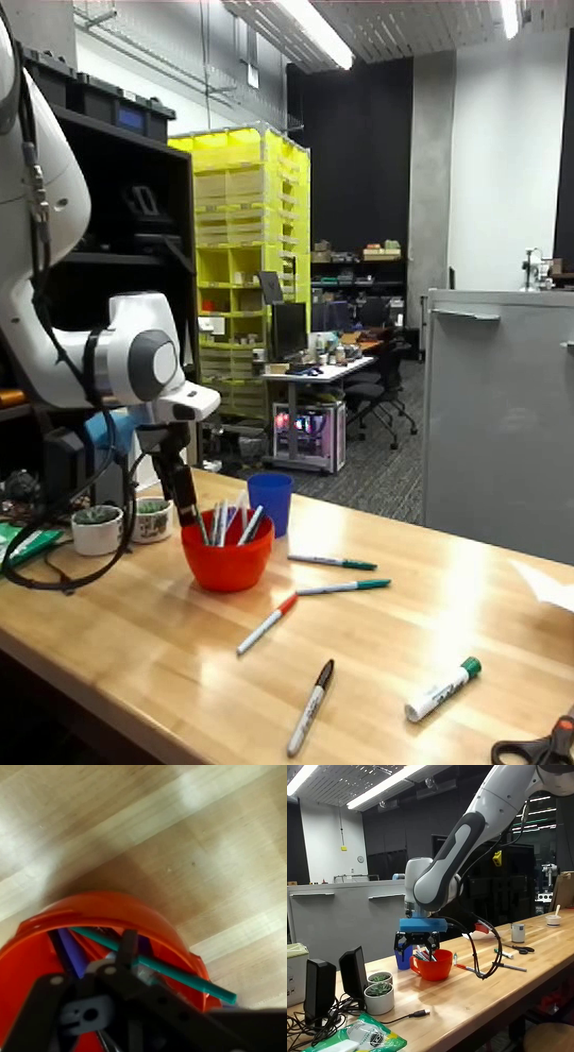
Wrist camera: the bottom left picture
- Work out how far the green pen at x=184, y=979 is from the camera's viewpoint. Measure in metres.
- Around 0.172 metres
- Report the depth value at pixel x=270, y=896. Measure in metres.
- Around 0.240 metres
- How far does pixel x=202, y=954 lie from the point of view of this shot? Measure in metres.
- Around 0.270 metres
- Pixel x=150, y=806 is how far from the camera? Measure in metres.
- Around 0.203 metres
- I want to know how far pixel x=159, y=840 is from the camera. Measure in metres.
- Around 0.215 metres
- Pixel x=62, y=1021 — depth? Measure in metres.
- Around 0.089 metres
